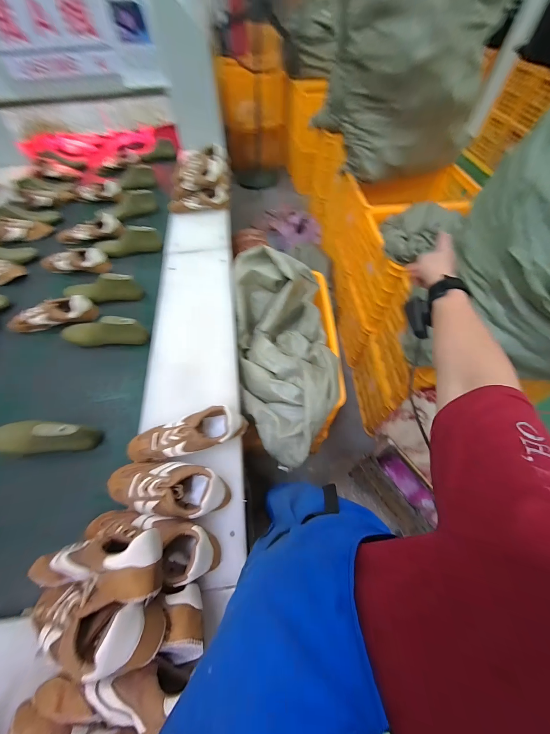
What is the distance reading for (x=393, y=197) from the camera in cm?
141.2

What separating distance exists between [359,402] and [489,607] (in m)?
1.34

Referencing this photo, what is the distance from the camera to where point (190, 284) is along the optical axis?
0.90 metres

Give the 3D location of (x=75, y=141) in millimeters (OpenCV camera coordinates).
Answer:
(-1252, -1414, 1610)

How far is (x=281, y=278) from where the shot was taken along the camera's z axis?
2.845ft

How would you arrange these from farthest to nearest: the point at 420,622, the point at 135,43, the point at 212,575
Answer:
the point at 135,43
the point at 212,575
the point at 420,622

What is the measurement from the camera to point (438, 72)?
1021mm

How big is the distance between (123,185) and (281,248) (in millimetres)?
1077

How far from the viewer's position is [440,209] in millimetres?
1010

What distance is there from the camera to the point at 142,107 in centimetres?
136.5

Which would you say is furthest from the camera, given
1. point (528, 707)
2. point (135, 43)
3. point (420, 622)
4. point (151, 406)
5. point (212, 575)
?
point (135, 43)

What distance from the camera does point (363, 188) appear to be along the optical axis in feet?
4.53

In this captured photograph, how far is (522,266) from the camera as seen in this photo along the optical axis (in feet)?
1.72

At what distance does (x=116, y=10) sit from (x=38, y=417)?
170.0cm

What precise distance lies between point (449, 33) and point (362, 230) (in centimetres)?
68.9

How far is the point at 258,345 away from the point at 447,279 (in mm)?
512

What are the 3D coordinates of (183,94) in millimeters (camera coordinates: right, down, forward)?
(-480, -1434, 1355)

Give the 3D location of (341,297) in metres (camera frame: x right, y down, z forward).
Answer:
(0.446, -0.460, 1.711)

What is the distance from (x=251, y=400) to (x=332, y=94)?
196.8 cm

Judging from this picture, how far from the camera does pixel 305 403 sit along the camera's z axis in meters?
0.69

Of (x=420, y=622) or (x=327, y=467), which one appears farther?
(x=327, y=467)

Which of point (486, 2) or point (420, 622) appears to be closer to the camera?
point (420, 622)

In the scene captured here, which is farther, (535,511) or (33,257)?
(33,257)
